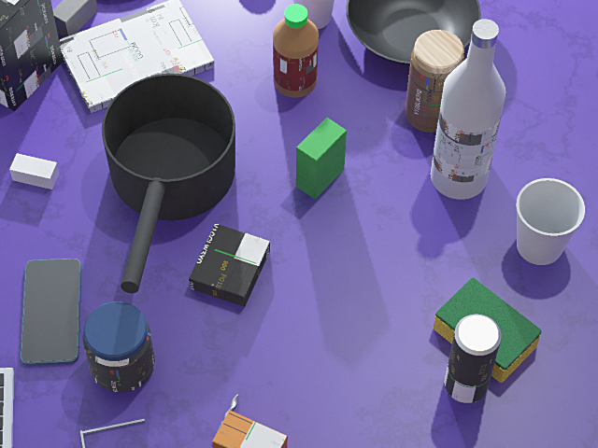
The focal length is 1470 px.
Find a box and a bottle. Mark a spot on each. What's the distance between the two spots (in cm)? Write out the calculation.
Box: pixel (229, 264), depth ≈ 184.7 cm
Bottle: pixel (469, 119), depth ≈ 178.5 cm
Gap in the image plane ≈ 34.3 cm
Depth gap = 184.7 − 178.5 = 6.2 cm
Total distance = √(gap in the image plane² + depth gap²) = √(34.3² + 6.2²) = 34.9 cm
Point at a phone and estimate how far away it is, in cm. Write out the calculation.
Location: (50, 312)
Edges: (23, 311), (80, 313)
Size in the image = √((80 − 23)² + (313 − 311)²) = 57 px
Real size ≈ 7.1 cm
Distance = focal length × real size ÷ size in the image = 1470 × 7.1 ÷ 57 = 183.1 cm
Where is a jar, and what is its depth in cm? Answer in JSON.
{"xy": [431, 77], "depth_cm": 188.6}
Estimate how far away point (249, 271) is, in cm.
184.2
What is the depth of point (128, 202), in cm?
191.2
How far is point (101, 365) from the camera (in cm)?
172.0
